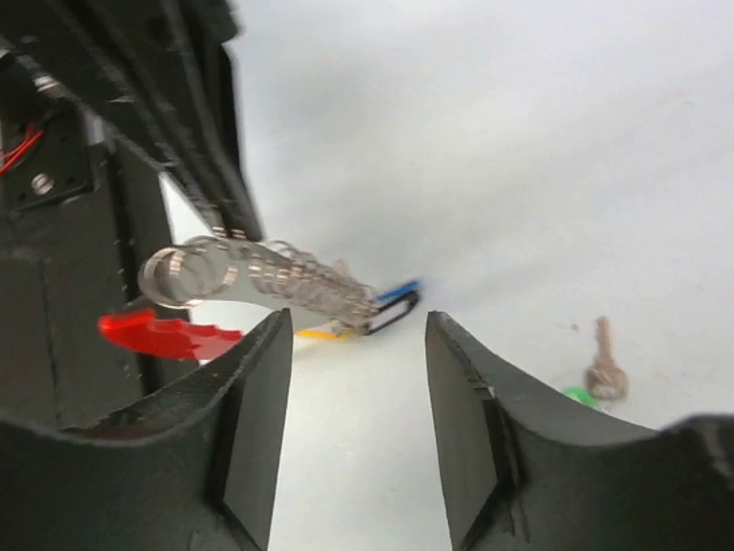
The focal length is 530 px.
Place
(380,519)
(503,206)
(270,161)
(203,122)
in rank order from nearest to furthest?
(203,122) → (380,519) → (503,206) → (270,161)

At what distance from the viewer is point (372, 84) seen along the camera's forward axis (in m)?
0.415

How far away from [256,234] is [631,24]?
0.379 metres

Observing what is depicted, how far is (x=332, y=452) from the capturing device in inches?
13.27

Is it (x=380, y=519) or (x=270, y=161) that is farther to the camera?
(x=270, y=161)

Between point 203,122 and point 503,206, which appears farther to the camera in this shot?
point 503,206

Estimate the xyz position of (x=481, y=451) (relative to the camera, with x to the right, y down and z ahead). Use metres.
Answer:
(0.018, 0.028, 0.084)

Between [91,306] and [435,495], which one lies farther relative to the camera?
[91,306]

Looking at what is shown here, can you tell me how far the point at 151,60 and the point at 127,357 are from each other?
0.880 feet

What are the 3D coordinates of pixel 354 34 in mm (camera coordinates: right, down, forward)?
(-10, -202, 430)

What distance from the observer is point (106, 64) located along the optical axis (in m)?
0.146

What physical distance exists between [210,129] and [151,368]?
25.2 centimetres

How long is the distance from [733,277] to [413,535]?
0.873 feet

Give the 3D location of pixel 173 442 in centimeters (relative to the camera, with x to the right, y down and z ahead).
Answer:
(-2.3, 2.0, 6.2)

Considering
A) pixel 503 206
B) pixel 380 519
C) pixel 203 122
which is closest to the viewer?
pixel 203 122

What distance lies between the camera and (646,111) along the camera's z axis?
1.265 feet

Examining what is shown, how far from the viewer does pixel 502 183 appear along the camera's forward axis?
380mm

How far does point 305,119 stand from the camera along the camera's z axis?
1.349 feet

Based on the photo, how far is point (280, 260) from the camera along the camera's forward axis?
0.666 feet

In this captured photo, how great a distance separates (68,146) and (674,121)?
469 millimetres

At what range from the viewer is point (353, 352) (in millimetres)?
354

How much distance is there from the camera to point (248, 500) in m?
0.095

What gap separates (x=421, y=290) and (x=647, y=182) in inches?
7.07
